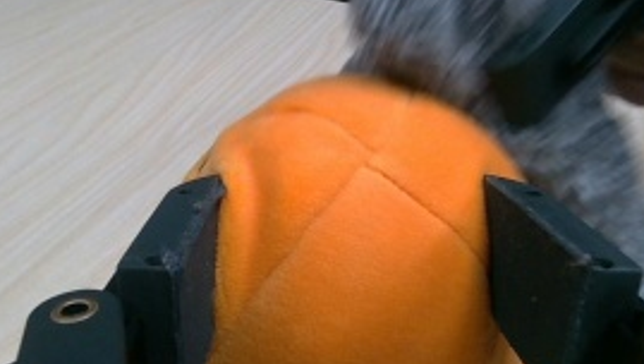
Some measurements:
1. Taking point (319, 355) as the reference, how far behind it is point (427, 41) in depth?
3.5 cm
2. Relative to the camera, is point (61, 101) farther off than point (568, 56)? Answer yes or no.
yes
3. For this image, is the camera closer to point (369, 142) or not, when compared with point (635, 15)? Answer yes or no.
yes
